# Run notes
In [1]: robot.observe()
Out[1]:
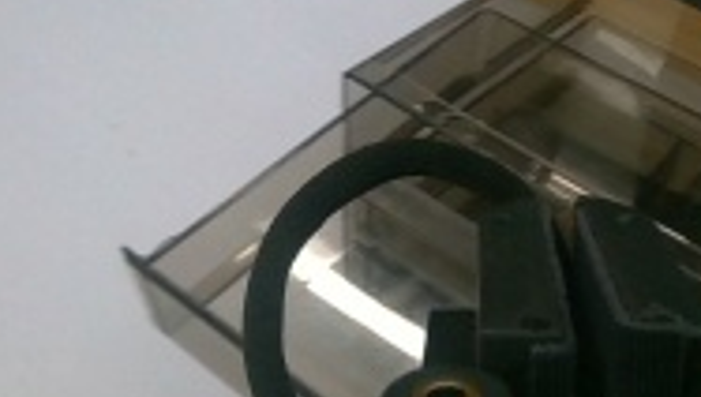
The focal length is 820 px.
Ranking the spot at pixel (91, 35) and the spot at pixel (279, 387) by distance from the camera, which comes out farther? spot at pixel (91, 35)
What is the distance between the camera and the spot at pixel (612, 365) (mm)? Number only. 72
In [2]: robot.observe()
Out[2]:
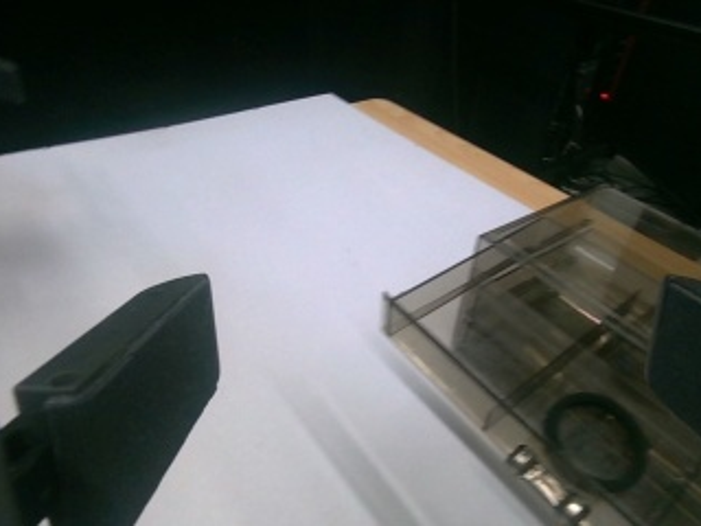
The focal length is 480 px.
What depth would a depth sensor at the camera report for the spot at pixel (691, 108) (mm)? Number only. 1482
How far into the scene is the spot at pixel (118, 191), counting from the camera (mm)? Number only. 479
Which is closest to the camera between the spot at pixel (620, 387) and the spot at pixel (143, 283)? spot at pixel (620, 387)
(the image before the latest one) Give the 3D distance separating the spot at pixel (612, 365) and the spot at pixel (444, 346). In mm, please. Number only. 21
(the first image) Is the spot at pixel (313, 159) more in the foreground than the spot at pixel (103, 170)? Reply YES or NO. YES
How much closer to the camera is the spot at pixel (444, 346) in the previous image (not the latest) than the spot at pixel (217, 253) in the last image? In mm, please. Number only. 324
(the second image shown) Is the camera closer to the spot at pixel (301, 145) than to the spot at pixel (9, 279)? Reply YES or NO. NO
